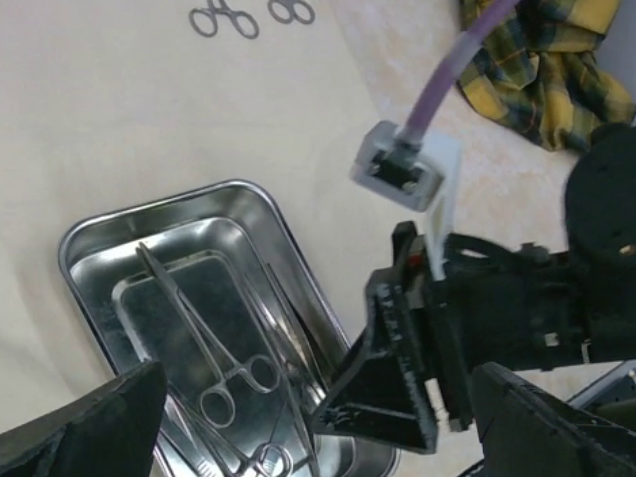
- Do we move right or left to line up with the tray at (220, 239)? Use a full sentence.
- To bring the tool in line with the tray at (220, 239), nudge it left.
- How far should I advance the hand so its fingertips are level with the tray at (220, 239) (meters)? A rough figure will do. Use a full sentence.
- Depth-wise, along the approach, the tray at (220, 239) lies in front of the fingers by 0.22 m.
